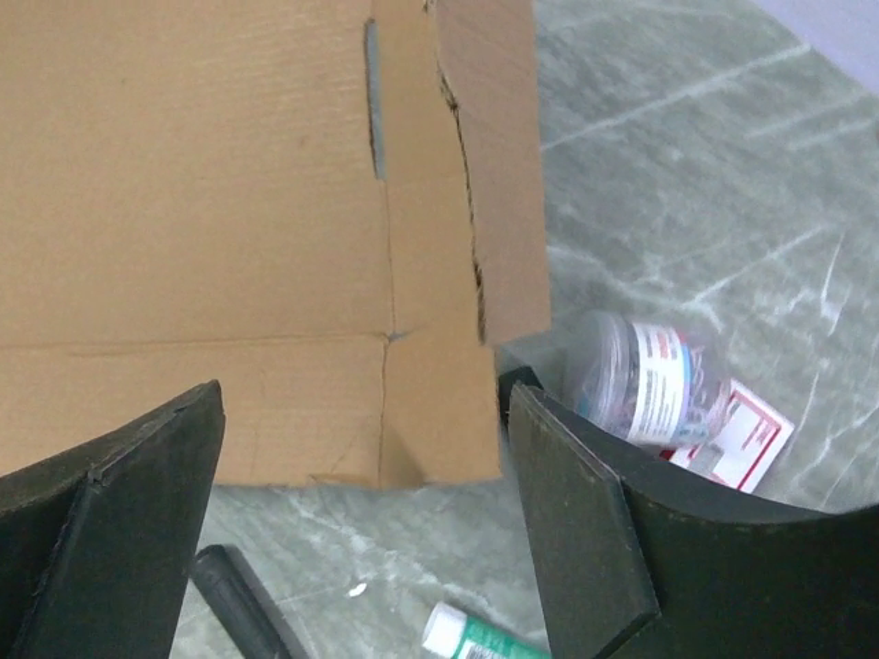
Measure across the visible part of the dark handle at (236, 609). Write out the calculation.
Physical size ≈ 1.8 cm
Edge pixels: (220, 620), (257, 597)
Size in pixels = sqrt((257 - 220)^2 + (620 - 597)^2) = 44 px
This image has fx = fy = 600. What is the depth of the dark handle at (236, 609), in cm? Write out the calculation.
Distance from the camera = focal length * physical size / size in pixels = 600 * 1.8 / 44 = 24.5 cm
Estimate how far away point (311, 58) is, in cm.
23.9
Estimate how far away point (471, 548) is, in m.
0.28
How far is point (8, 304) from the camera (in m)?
0.29
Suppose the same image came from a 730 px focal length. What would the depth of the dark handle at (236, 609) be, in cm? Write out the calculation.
Distance from the camera = focal length * physical size / size in pixels = 730 * 1.8 / 44 = 29.9 cm
